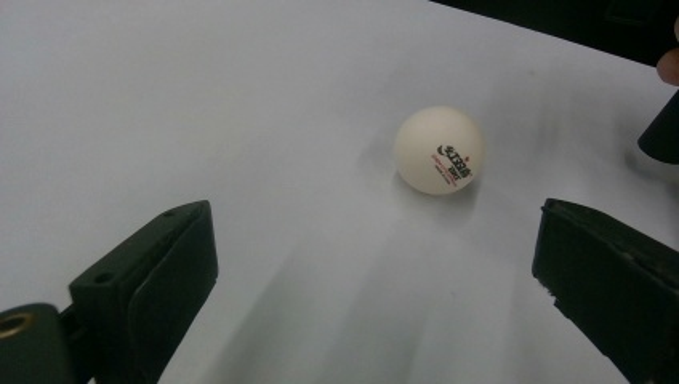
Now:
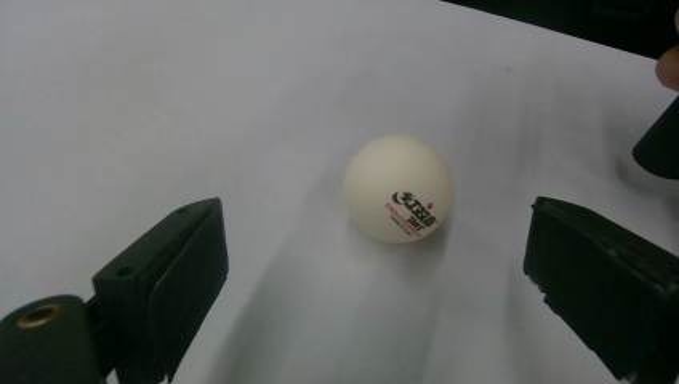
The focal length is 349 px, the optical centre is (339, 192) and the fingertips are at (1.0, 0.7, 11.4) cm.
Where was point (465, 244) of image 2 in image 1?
[491, 203]
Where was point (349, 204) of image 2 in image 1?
[398, 160]
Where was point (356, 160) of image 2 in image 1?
[405, 126]
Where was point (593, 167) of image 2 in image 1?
[604, 156]
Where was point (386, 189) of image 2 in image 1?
[432, 144]
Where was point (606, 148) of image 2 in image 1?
[616, 140]
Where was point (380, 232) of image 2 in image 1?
[423, 183]
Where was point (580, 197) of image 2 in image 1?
[591, 178]
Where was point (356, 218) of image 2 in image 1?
[403, 171]
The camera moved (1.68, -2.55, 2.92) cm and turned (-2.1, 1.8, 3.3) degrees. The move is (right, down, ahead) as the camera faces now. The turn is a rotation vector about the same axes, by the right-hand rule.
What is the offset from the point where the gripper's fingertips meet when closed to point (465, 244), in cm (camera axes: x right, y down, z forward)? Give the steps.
In image 1: (491, 203)
Lens distortion: small
With the camera's turn undone = (491, 203) rotated by (2.1, -1.8, -3.3) degrees = (478, 182)
Parallax in y = 182 - 244 = -62 px
Pixels from centre = 182 - 192 = -10 px
Depth = (focal length · move down - pixels from centre · move ahead) / parallax = (349 · (-2.55) - (-10) · 2.92) / (-62) = (-889.95 - (-29.2)) / (-62) = -860.75 / (-62) = 13.9 cm
Right of the camera = (x - centre x) · depth / focal length = (465 - 339) · 13.9 / 349 = 5.0 cm
Down from the camera = (y - centre y) · depth / focal length = (244 - 192) · 13.9 / 349 = 2.1 cm
From the fingertips = (right, down, depth) - fingertips = (5.0, 2.1, 13.9) - (1.0, 0.7, 11.4) = (4.0, 1.4, 2.5) cm
Between the fingers? no
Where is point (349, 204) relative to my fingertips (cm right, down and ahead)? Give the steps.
In image 1: (398, 160)
Lens distortion: small
With the camera's turn undone = (398, 160) rotated by (2.1, -1.8, -3.3) degrees = (385, 144)
Parallax in y = 144 - 204 = -60 px
Pixels from centre = 144 - 192 = -48 px
Depth = (focal length · move down - pixels from centre · move ahead) / parallax = (349 · (-2.55) - (-48) · 2.92) / (-60) = (-889.95 - (-140.16)) / (-60) = -749.79 / (-60) = 12.5 cm
Right of the camera = (x - centre x) · depth / focal length = (349 - 339) · 12.5 / 349 = 0.4 cm
Down from the camera = (y - centre y) · depth / focal length = (204 - 192) · 12.5 / 349 = 0.4 cm
From the fingertips = (right, down, depth) - fingertips = (0.4, 0.4, 12.5) - (1.0, 0.7, 11.4) = (-0.6, -0.3, 1.1) cm
Between the fingers? maybe
